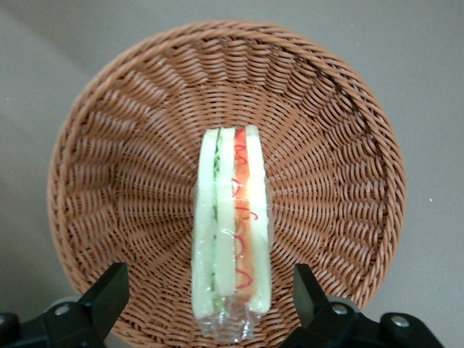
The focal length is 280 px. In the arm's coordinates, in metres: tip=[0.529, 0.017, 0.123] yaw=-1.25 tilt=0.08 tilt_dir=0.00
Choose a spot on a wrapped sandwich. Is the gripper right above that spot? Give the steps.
Wrapped sandwich: pixel (232, 232)
Where the gripper would land: (213, 262)
Offset right in the picture: about 0.012 m
Offset up in the picture: about 0.014 m
Picture right, in the arm's axes = (cos(yaw), sin(yaw)) = (cos(-1.25), sin(-1.25)) = (0.315, -0.949)
Picture up, in the arm's axes = (-sin(yaw), cos(yaw)) = (0.949, 0.315)
Move = offset right * picture right + offset up * picture up = 0.012 * (0.315, -0.949) + 0.014 * (0.949, 0.315) = (0.017, -0.007) m
Target = tip + move = (0.529, 0.017) + (0.017, -0.007) = (0.546, 0.010) m
Length of the move = sqrt(0.017^2 + (-0.007)^2) = 0.018 m
Lined up (within 0.02 m)? 0.018 < 0.02, so yes
